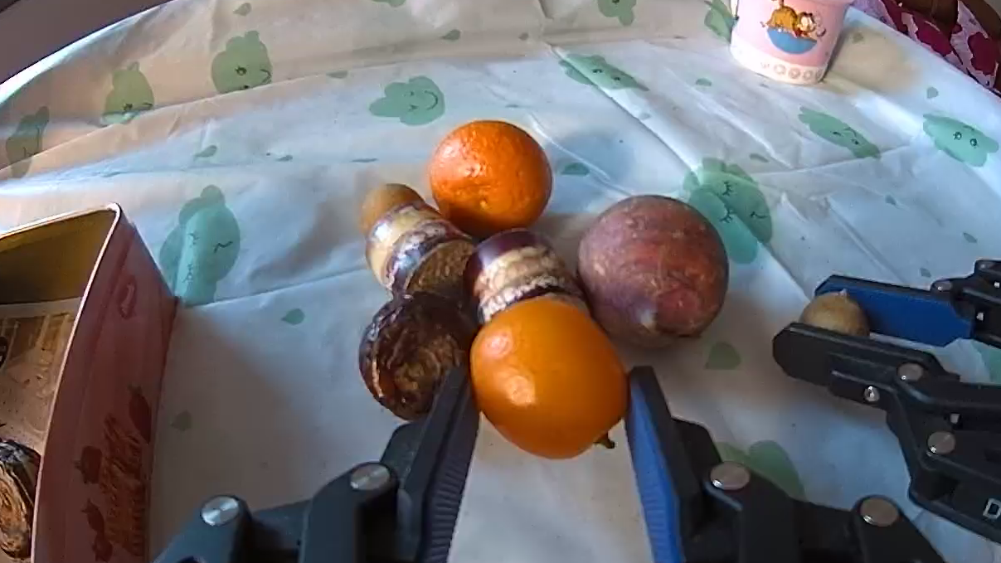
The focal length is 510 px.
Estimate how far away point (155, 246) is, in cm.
17.8
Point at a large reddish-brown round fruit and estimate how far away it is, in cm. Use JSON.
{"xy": [653, 271], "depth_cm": 14.0}
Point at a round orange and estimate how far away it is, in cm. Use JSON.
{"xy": [491, 177], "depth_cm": 17.5}
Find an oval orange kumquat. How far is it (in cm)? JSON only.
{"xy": [546, 379], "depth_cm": 10.4}
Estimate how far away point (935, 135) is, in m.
0.29
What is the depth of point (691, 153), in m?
0.24
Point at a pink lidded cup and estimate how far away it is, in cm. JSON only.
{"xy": [789, 22], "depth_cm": 32.0}
